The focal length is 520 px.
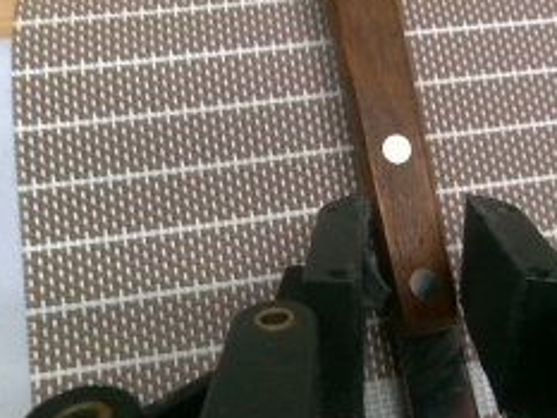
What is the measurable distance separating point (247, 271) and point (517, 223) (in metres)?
0.058

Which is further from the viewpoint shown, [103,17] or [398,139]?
[103,17]

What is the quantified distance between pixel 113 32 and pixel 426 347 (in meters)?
0.100

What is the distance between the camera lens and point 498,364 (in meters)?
0.072

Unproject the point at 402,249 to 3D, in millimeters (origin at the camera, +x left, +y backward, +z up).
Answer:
(-24, -96, -8)

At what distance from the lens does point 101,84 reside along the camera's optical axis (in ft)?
0.416

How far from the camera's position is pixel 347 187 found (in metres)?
0.117

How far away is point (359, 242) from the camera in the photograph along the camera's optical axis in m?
0.081

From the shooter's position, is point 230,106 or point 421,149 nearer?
point 421,149

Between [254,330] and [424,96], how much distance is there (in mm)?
79

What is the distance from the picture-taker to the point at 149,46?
0.128 m

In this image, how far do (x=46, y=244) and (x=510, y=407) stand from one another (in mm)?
98

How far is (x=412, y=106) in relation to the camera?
101 mm

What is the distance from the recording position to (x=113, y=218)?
0.120m

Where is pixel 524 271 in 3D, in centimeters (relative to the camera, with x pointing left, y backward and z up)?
(-3.3, -6.6, -0.8)

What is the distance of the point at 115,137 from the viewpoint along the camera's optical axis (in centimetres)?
12.4

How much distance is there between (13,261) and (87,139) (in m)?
0.030

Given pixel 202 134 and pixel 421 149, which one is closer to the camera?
pixel 421 149

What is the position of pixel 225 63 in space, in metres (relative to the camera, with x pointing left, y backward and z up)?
(0.012, -0.126, 0.034)

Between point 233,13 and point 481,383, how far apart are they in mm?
101

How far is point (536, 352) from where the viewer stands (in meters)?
0.066
